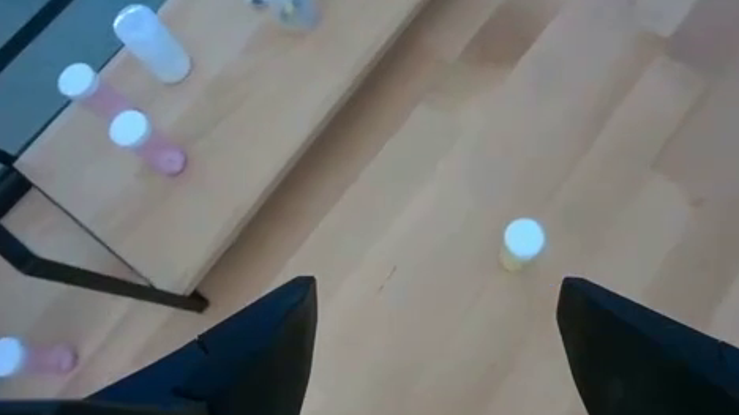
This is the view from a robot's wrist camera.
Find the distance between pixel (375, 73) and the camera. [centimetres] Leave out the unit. 46.7
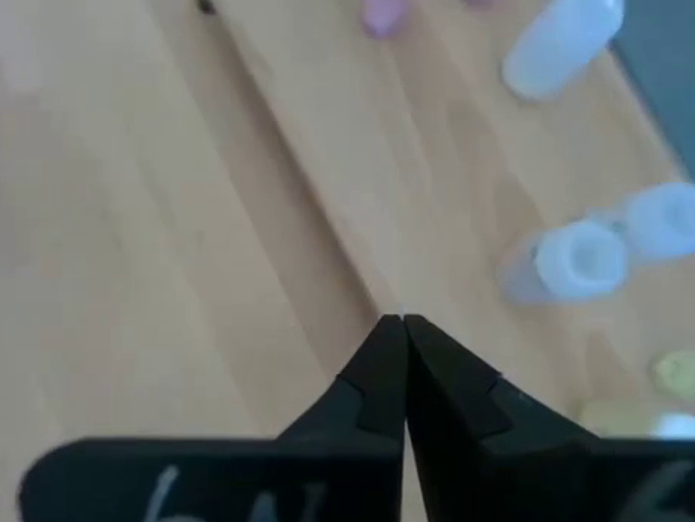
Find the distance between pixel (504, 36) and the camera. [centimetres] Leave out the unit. 27.3
